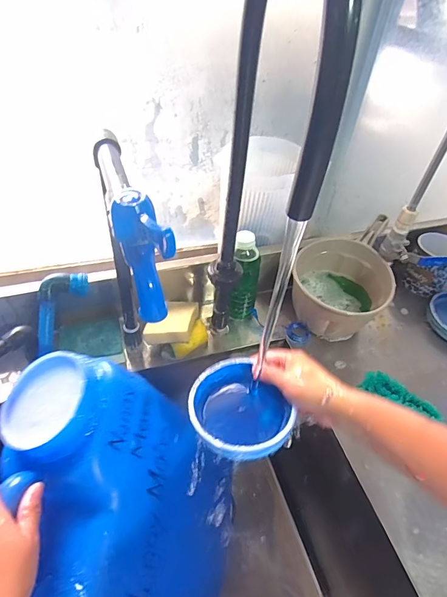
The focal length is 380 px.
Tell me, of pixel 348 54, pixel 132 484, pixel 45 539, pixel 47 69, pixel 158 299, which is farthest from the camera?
pixel 47 69

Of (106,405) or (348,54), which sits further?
(106,405)

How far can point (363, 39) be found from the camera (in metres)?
0.589

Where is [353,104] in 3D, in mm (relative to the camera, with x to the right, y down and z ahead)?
(221, -329, 644)

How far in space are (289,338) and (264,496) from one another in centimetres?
37.2

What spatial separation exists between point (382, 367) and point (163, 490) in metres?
0.408

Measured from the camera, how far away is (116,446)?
413 millimetres

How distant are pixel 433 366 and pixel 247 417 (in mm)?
390

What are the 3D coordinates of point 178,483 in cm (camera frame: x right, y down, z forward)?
(-5.7, 23.5, 48.2)

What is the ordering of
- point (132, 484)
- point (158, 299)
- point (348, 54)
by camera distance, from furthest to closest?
point (132, 484) > point (158, 299) > point (348, 54)

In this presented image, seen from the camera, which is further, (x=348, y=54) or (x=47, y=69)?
(x=47, y=69)

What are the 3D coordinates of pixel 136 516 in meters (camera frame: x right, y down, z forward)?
(-0.096, 0.239, 0.416)

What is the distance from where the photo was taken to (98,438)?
40.9 centimetres

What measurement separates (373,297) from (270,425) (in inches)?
14.13

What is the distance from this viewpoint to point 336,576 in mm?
682

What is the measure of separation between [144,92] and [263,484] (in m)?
0.776

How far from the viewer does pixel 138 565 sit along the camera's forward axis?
404mm

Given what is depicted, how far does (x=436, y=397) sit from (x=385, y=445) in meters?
0.320

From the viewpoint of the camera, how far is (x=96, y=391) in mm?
423

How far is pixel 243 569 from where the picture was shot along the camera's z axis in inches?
28.06

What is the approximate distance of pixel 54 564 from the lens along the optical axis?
362 millimetres

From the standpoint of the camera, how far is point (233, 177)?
0.454 m

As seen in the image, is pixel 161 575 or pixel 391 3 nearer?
pixel 161 575
